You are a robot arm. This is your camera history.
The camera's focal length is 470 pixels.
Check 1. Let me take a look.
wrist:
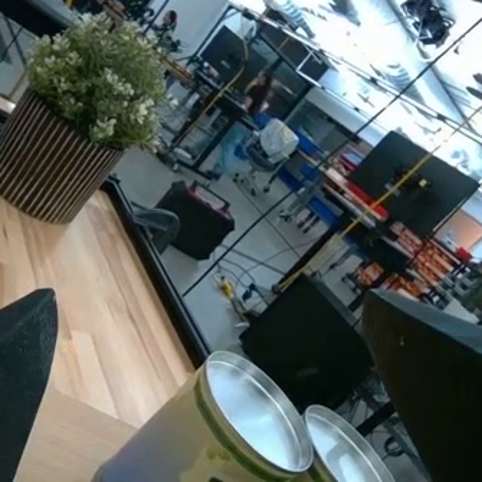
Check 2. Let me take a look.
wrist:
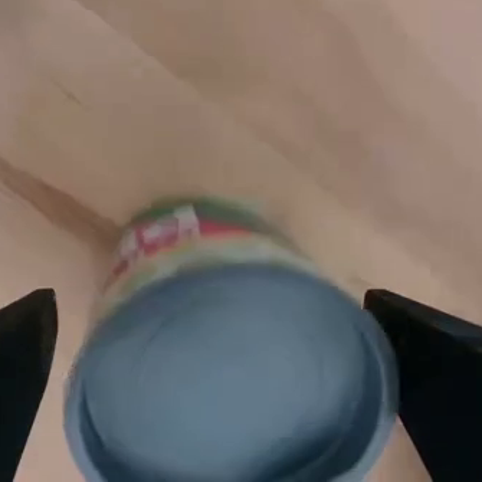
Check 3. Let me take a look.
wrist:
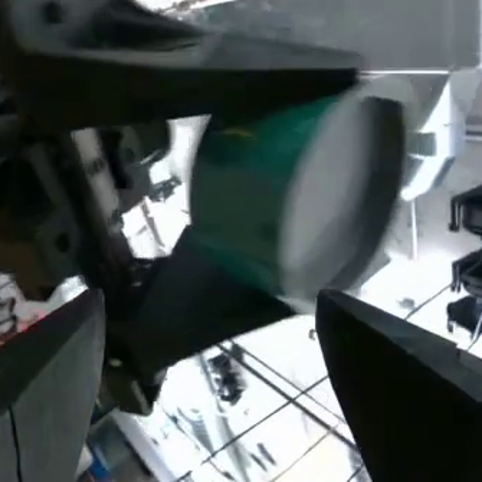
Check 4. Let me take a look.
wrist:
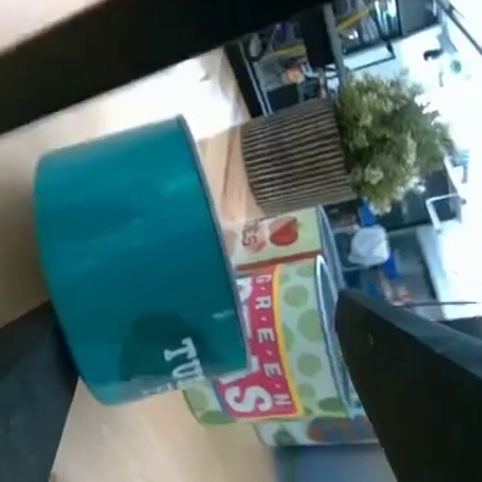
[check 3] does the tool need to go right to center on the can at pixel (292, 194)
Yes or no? yes
